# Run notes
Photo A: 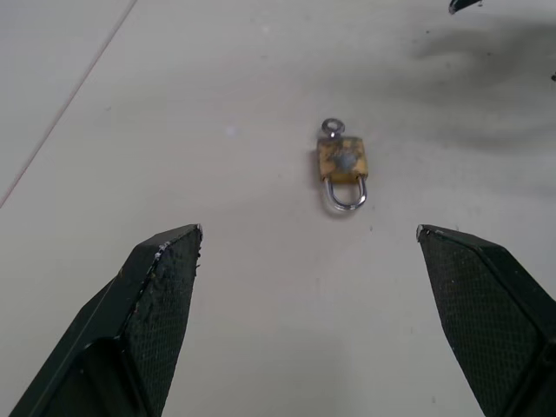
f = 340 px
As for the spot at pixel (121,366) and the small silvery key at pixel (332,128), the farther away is the small silvery key at pixel (332,128).
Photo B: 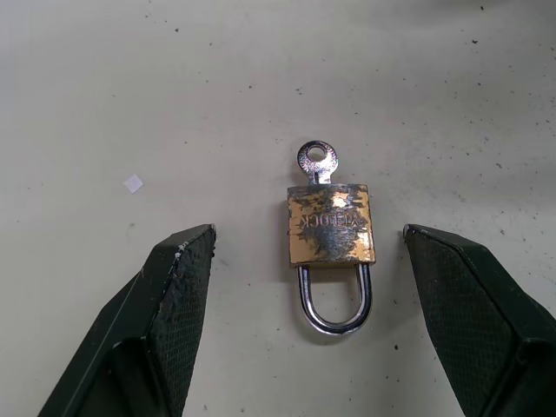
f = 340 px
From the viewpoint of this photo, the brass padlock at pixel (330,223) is 9.5cm away.
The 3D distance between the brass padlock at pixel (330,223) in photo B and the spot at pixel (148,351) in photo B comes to 5.5cm.
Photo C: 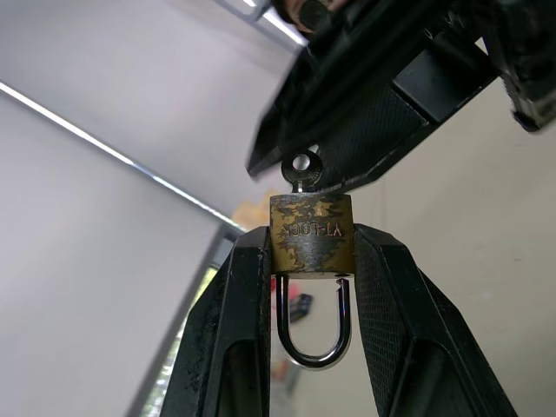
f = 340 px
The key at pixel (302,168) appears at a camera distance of 11.0cm.
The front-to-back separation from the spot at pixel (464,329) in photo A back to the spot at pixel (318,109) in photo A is 11.2cm.
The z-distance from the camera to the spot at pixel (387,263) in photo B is 10.2cm.
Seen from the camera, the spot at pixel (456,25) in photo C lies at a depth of 9.1cm.
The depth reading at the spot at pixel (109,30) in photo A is 23.2cm.
